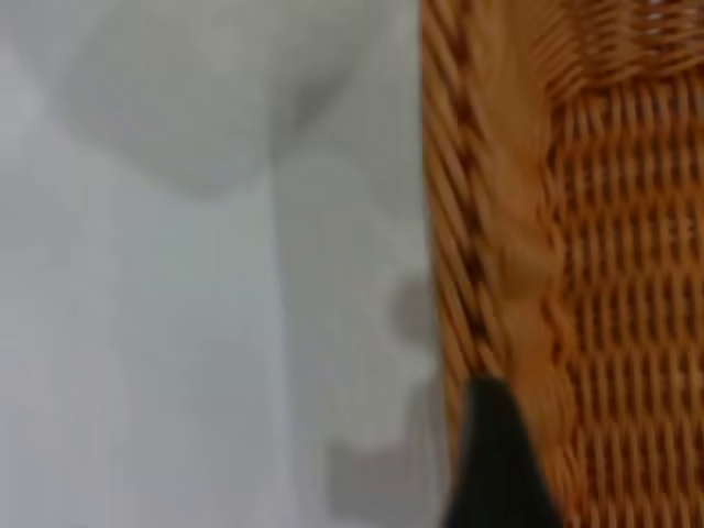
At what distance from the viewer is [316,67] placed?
0.907ft

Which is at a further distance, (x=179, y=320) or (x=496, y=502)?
(x=179, y=320)

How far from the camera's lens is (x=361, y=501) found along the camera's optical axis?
253 millimetres

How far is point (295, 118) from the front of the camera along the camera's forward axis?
0.28 meters

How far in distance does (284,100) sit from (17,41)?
0.435ft

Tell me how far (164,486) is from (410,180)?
15.7 centimetres

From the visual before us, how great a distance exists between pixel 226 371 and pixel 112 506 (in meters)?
0.07

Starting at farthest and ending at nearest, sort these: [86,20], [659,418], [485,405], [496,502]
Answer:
1. [86,20]
2. [659,418]
3. [485,405]
4. [496,502]

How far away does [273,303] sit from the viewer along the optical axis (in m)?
0.27

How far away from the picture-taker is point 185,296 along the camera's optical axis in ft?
0.91

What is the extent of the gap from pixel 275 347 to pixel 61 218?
0.372 ft

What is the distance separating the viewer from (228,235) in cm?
27.6

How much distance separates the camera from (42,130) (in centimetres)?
30.0

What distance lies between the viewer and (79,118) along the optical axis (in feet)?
0.98

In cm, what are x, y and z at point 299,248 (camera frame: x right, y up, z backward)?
(-2.4, 1.0, -26.9)

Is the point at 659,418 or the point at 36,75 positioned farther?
the point at 36,75

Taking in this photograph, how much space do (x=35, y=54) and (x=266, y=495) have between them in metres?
0.22

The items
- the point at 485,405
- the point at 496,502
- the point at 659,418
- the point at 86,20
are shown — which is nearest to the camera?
the point at 496,502

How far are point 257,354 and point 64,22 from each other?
17.5 centimetres

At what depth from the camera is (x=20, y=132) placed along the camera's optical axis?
30.3 centimetres

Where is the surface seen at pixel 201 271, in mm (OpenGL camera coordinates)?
(-65, 0, -278)

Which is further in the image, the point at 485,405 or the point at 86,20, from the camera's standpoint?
the point at 86,20

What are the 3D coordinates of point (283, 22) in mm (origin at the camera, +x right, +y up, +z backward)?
(-32, 104, -282)
